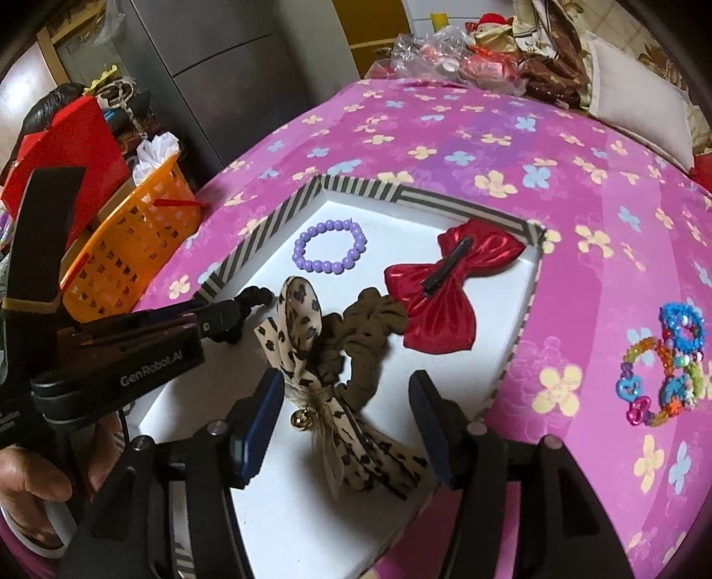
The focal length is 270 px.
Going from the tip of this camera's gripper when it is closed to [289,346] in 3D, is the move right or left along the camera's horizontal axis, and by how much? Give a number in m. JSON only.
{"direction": "left", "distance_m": 0.030}

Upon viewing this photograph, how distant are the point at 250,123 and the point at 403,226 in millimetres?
1107

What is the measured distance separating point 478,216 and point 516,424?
0.147 meters

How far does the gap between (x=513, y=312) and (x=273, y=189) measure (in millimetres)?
326

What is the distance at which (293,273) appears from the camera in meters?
0.237

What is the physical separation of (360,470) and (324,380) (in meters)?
0.057

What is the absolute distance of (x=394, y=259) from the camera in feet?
0.700

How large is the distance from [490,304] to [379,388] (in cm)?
9.4

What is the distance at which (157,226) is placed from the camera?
0.993 ft

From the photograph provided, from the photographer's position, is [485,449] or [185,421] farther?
[185,421]

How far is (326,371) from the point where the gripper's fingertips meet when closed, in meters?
0.032

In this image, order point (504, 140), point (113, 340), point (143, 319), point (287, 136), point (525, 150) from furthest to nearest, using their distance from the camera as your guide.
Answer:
1. point (287, 136)
2. point (504, 140)
3. point (525, 150)
4. point (143, 319)
5. point (113, 340)

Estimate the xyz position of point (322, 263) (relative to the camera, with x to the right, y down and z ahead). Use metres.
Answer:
(-0.017, -0.033, 0.222)

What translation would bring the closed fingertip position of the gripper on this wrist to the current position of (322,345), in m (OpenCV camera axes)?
(-0.014, -0.011, 0.037)

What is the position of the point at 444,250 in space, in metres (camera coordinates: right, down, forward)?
(0.077, -0.041, 0.195)

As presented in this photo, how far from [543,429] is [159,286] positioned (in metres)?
0.428

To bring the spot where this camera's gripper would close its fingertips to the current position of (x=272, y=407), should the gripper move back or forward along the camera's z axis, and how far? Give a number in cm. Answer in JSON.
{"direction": "back", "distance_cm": 3.4}

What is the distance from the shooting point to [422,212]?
0.215 m

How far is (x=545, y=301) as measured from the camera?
6.12 inches

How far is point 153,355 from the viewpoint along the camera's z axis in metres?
0.086

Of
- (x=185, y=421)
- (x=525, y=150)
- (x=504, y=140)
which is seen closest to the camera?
(x=185, y=421)

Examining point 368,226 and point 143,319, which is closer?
point 143,319

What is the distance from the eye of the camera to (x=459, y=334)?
0.507 ft

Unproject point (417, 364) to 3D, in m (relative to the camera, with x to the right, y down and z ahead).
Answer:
(0.046, 0.037, 0.162)

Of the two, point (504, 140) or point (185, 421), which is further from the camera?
point (504, 140)

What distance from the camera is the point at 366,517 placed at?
0.388 ft

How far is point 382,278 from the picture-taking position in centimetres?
20.6
